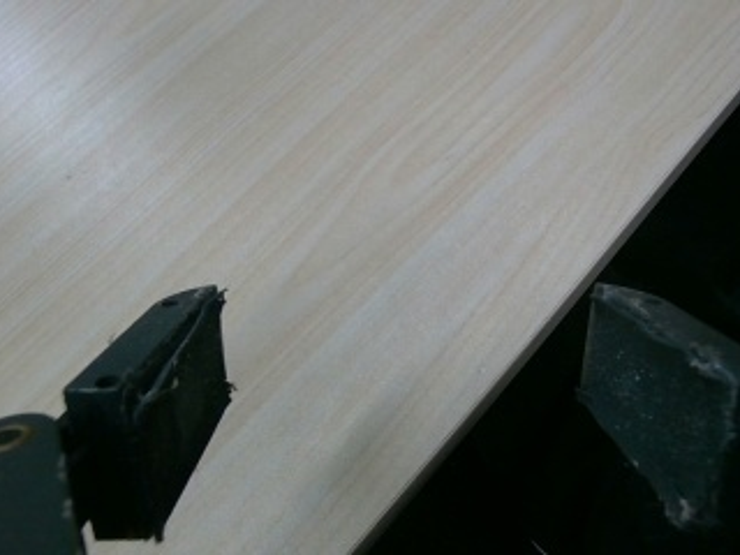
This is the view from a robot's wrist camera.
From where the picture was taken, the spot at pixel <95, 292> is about 175 mm away.
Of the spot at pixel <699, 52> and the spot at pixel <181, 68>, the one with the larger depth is the spot at pixel <181, 68>.
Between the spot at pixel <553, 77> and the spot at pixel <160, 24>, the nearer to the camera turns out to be the spot at pixel <553, 77>.
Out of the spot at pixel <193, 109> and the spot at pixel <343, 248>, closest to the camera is the spot at pixel <343, 248>.
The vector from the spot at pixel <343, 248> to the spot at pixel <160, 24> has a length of 170 mm.
